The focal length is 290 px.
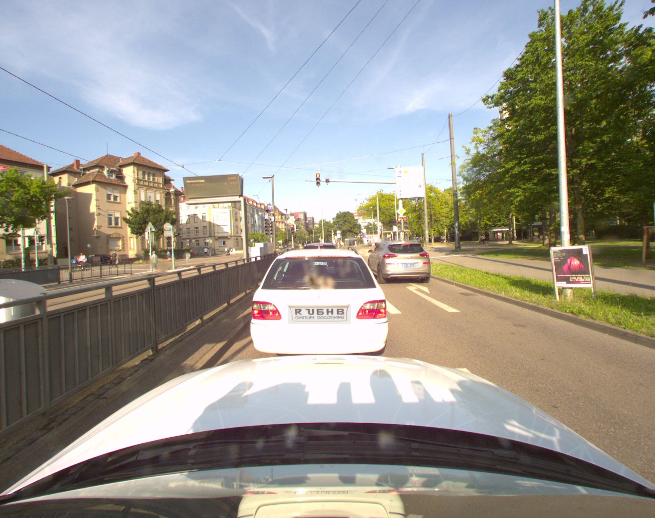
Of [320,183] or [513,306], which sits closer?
[513,306]

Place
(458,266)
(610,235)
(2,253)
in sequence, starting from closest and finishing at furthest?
(458,266), (2,253), (610,235)

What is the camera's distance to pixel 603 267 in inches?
427

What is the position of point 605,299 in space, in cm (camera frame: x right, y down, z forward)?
(569, 80, 625)

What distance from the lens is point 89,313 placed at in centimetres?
268

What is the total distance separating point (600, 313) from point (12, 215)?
4180 centimetres

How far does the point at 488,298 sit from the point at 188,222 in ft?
267

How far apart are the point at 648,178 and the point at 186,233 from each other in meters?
83.3

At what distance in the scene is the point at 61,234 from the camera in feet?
146

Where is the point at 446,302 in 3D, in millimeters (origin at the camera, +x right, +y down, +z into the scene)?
(2979, 1077, 7594)

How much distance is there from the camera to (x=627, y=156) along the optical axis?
41.9 ft

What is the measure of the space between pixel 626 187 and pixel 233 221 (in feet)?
243

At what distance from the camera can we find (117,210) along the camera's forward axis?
45455mm

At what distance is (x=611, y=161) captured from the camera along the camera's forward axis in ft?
44.6

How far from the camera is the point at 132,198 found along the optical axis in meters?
45.8

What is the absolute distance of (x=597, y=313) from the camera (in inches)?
215

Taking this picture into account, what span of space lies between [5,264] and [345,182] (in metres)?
37.3

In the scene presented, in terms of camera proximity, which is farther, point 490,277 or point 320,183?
point 320,183

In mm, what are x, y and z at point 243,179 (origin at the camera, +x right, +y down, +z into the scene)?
(-2585, -2398, 8743)

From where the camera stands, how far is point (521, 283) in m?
8.81

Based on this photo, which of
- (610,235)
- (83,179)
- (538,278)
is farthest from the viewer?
(610,235)

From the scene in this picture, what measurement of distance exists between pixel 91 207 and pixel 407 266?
5056 centimetres

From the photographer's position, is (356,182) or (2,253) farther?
(2,253)
